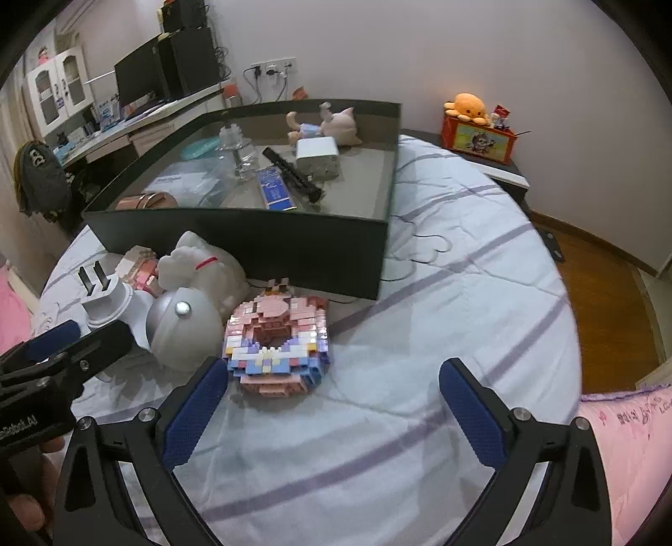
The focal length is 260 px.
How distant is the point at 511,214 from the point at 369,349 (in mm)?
185

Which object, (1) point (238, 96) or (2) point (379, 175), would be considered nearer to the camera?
(2) point (379, 175)

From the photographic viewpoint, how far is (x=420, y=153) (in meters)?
0.25

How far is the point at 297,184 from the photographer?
0.636 ft

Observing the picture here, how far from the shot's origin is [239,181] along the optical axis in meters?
0.23

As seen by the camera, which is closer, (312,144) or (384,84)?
(312,144)

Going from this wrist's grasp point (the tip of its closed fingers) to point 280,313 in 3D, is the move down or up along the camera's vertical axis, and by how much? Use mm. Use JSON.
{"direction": "up", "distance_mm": 25}

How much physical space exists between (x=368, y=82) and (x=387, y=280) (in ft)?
4.16

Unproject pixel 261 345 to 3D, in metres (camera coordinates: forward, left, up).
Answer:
(0.120, 0.034, -0.028)

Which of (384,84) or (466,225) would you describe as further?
(384,84)

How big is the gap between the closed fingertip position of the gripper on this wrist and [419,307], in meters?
0.06

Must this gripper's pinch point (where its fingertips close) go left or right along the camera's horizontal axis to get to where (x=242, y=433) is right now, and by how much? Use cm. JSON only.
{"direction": "left", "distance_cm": 4.3}

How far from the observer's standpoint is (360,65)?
87.8 cm

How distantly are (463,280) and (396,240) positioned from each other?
0.05 meters

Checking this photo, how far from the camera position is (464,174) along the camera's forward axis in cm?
22.6

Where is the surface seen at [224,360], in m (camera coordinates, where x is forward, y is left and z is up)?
(0.111, 0.050, -0.034)

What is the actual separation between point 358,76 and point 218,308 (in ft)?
4.30

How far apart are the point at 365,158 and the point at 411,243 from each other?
136 mm

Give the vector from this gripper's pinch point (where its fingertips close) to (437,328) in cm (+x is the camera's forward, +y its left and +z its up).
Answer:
(0.2, -5.7, 1.4)

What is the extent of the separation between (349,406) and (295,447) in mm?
31

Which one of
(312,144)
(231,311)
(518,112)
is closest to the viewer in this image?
(231,311)

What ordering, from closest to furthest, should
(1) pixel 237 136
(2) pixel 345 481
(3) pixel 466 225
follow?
(2) pixel 345 481, (3) pixel 466 225, (1) pixel 237 136

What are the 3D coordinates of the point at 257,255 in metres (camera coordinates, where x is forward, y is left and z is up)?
(0.141, 0.041, 0.018)

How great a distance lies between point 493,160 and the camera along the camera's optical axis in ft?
2.96

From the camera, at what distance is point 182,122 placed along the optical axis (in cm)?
81.0

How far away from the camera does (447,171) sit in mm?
226

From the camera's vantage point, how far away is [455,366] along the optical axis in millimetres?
96
